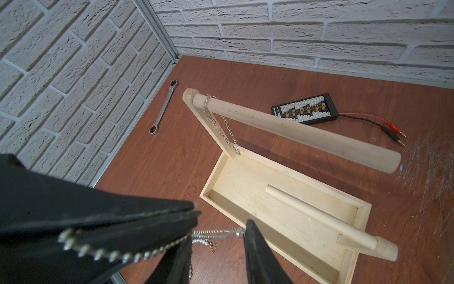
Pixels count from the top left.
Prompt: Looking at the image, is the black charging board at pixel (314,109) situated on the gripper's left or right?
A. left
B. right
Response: B

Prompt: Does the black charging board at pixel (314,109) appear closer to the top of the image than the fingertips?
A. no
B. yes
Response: B

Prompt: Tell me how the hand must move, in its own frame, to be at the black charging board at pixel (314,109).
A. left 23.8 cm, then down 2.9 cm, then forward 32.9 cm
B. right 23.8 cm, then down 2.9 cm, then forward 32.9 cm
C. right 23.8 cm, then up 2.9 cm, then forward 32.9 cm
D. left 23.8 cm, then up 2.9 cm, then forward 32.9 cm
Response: B

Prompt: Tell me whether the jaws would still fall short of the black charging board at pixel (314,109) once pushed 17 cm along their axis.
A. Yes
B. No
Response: A

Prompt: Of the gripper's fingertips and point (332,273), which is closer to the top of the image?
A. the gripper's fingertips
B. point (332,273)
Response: A

